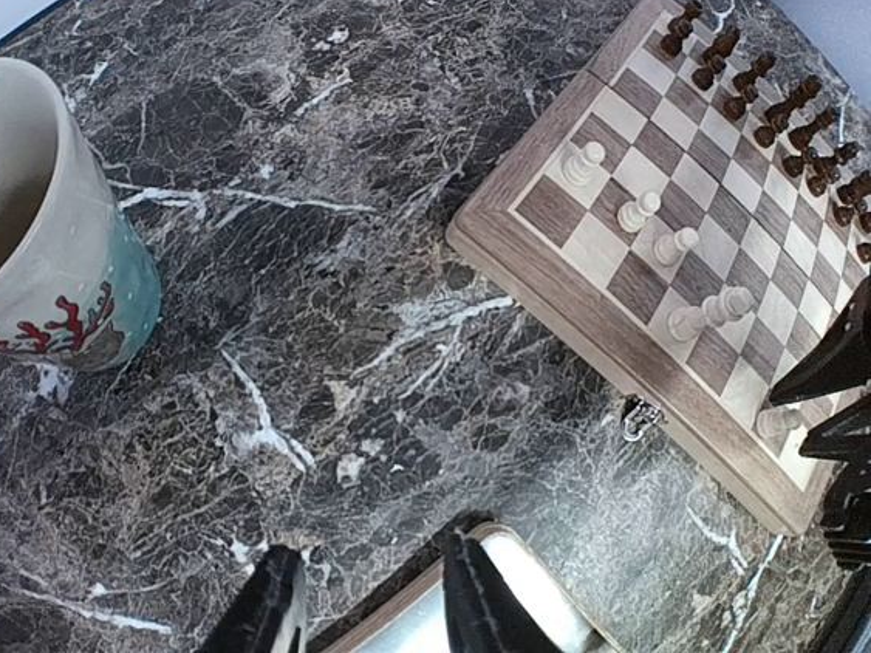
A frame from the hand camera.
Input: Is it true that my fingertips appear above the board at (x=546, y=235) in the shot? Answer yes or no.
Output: No
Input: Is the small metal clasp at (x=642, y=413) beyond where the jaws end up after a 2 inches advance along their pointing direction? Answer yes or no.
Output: Yes
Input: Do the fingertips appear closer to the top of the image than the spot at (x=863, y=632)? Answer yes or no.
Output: Yes
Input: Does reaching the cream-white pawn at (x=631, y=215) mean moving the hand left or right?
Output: Right
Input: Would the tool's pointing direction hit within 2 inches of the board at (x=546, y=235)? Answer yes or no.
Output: No
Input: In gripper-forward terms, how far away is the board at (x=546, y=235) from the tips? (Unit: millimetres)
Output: Roughly 182 millimetres
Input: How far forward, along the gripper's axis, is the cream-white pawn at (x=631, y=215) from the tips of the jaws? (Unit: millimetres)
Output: Roughly 183 millimetres
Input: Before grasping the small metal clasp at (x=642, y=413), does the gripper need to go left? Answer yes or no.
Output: No
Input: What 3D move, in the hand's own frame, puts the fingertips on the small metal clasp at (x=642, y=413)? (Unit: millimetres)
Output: Right by 145 millimetres, down by 78 millimetres, forward by 139 millimetres
